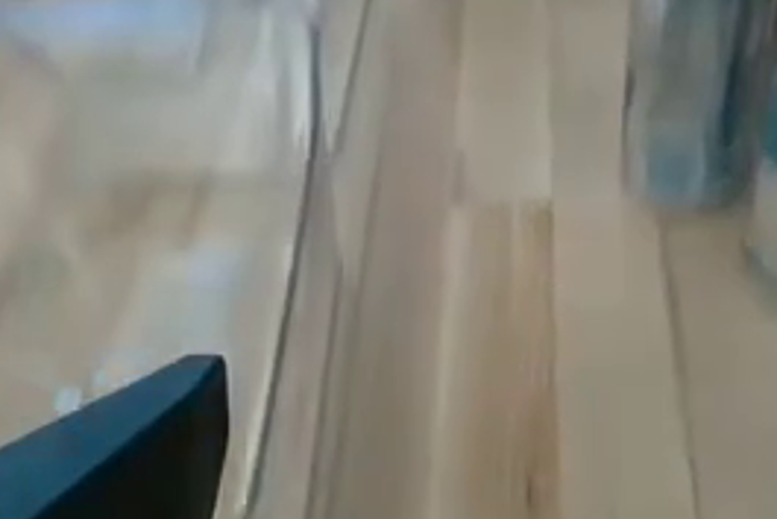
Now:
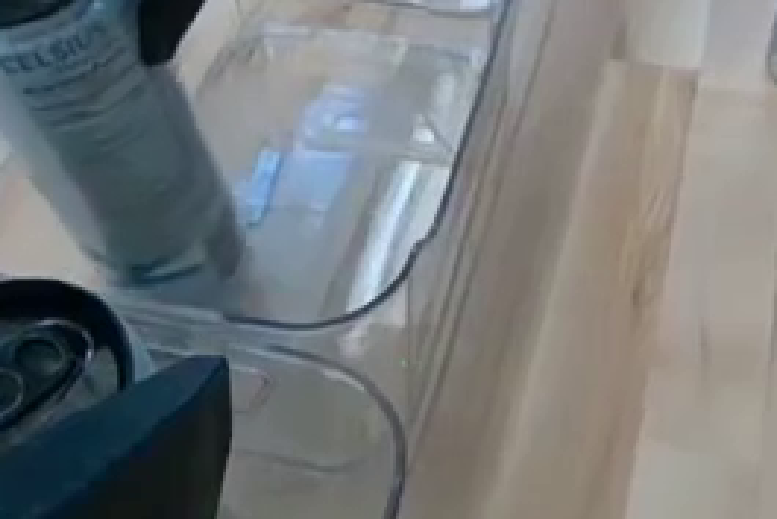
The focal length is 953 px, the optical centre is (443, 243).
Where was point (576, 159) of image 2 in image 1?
[431, 335]
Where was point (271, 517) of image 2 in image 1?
out of view
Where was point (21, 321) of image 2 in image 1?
moved
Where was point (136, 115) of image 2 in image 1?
moved
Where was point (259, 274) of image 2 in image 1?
out of view
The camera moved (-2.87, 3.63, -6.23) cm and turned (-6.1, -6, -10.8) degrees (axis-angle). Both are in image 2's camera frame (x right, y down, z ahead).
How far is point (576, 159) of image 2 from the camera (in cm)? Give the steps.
Match in image 1: (431, 335)
Lens distortion: small
With the camera's turn undone = (431, 335) rotated by (6.1, 6, 10.8) degrees = (523, 239)
Shift in y = 239 - 159 = 80 px
Pixels from centre = 239 - 243 = -4 px
Depth = (focal length · move down - pixels from centre · move ahead) / shift = (953 · 3.63 - (-4) · (-6.23)) / 80 = (3459.39 - 24.92) / 80 = 3434.47 / 80 = 42.9 cm
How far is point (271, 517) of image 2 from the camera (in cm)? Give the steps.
Match in image 1: out of view, so can't triangulate
Depth ≈ 33.3 cm
